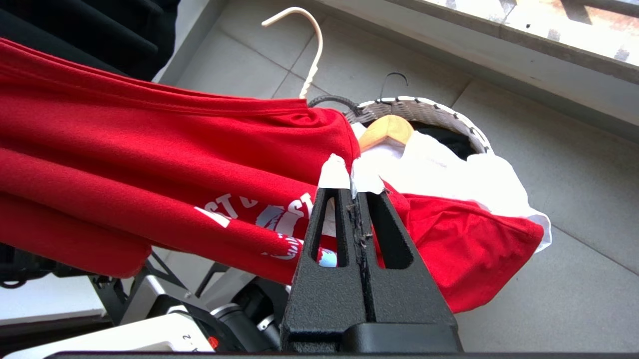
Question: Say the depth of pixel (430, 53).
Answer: Approx. 37.6 inches.

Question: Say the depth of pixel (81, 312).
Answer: Approx. 50.2 inches.

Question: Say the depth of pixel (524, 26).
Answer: Approx. 23.4 inches.

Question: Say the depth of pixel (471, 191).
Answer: Approx. 19.5 inches.

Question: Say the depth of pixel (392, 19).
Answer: Approx. 35.7 inches.

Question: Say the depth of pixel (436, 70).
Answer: Approx. 37.9 inches.

